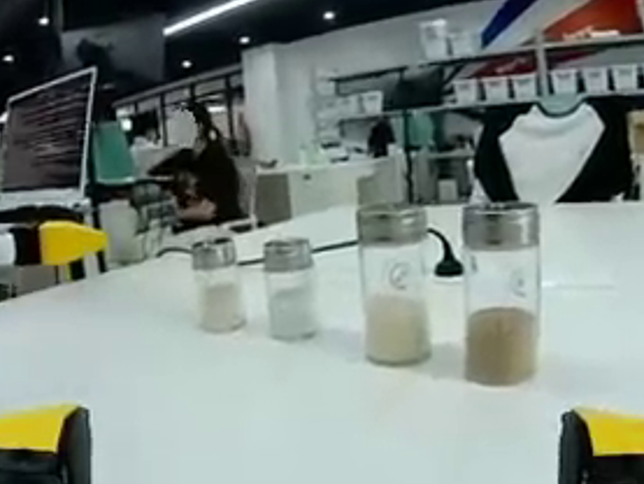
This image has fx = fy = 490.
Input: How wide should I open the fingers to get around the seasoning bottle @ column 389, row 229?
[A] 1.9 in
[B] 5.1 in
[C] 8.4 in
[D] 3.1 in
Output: [A]
